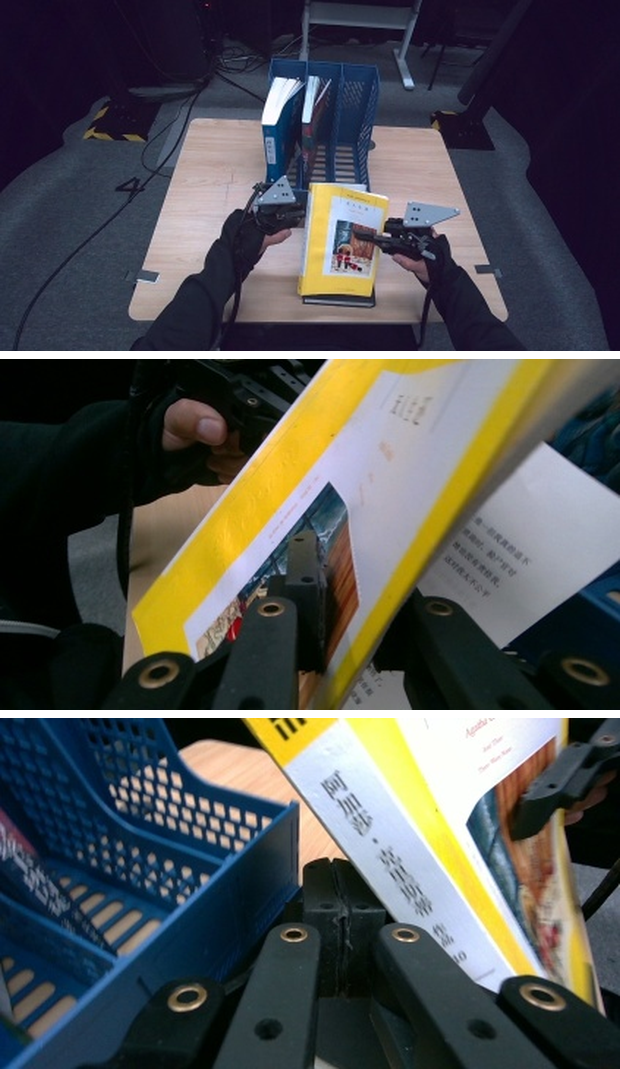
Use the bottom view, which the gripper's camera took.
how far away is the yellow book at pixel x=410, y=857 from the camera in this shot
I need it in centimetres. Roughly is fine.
10cm from the camera.
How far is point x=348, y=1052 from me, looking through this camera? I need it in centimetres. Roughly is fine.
Around 20cm.
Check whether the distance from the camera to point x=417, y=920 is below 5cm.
No
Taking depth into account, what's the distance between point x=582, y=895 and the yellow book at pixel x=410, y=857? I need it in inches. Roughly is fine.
Roughly 59in.
